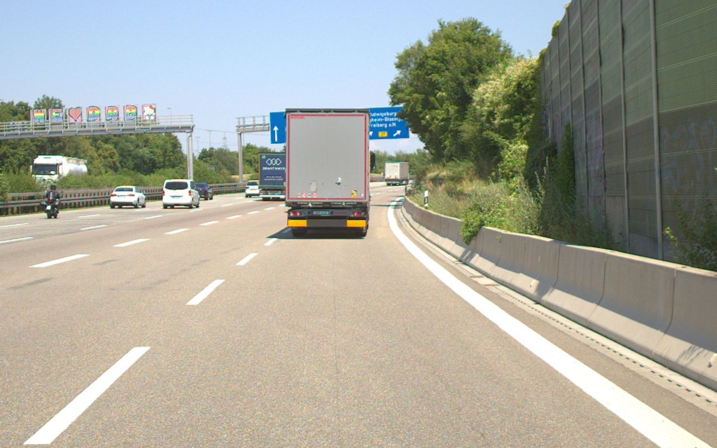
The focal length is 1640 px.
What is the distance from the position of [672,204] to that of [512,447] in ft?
33.9

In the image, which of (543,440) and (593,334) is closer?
(543,440)

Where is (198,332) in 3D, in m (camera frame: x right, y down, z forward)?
(-1.71, 1.15, 17.58)

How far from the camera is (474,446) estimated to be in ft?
32.2

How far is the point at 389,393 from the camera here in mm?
12361

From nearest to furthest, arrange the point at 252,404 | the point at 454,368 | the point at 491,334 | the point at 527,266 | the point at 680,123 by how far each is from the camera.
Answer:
the point at 252,404 → the point at 454,368 → the point at 491,334 → the point at 680,123 → the point at 527,266

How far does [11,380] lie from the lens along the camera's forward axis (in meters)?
13.2

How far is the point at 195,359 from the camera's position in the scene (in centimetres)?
1470

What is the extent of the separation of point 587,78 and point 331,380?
23.1m

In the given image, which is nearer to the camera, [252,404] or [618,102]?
[252,404]

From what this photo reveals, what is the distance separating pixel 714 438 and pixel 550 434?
3.30 ft

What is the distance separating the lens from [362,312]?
67.0 ft

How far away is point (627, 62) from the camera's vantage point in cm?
2524

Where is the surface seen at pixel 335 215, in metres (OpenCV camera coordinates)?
(-0.71, -0.26, 49.93)

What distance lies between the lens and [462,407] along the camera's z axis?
38.1 ft

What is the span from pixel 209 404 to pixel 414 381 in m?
2.13

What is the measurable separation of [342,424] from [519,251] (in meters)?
17.7

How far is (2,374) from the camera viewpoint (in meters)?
13.7

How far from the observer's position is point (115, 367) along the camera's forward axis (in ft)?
46.5

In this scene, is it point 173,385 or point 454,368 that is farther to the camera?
point 454,368

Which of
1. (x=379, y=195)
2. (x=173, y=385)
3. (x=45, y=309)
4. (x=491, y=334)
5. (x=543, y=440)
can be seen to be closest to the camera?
(x=543, y=440)

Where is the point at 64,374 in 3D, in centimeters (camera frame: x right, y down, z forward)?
(-244, 124, 1361)

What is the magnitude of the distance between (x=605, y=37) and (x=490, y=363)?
16148 millimetres
